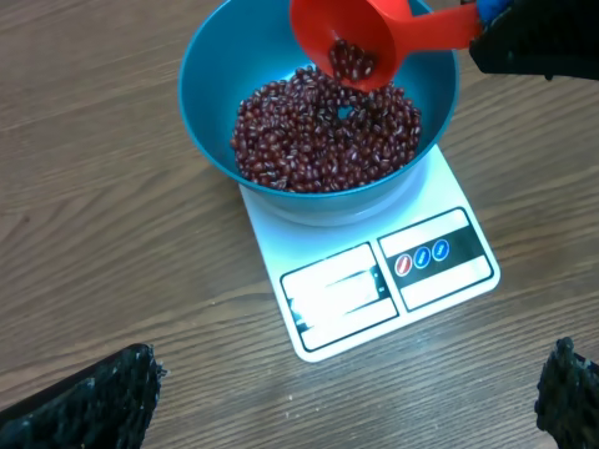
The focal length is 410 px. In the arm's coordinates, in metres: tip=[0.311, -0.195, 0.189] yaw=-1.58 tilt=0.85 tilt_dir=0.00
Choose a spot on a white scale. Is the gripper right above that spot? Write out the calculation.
White scale: at (436, 270)
Spot straight below the gripper: (357, 383)
Error right in the image ≈ 0.055 m
Error up in the image ≈ 0.075 m
Image right, in the arm's axes = (cos(yaw), sin(yaw)) = (cos(-1.58), sin(-1.58)) = (-0.009, -1.000)
Image up, in the arm's axes = (-sin(yaw), cos(yaw)) = (1.000, -0.009)
Move = error right * image right + error up * image up = 0.055 * (-0.009, -1.000) + 0.075 * (1.000, -0.009) = (0.075, -0.056) m
New position = tip + move = (0.311, -0.195) + (0.075, -0.056) = (0.386, -0.251) m
Distance to move = sqrt(0.075^2 + (-0.056)^2) = 0.094 m
Lined up (within 0.02 m)? 0.094 >= 0.02, so no
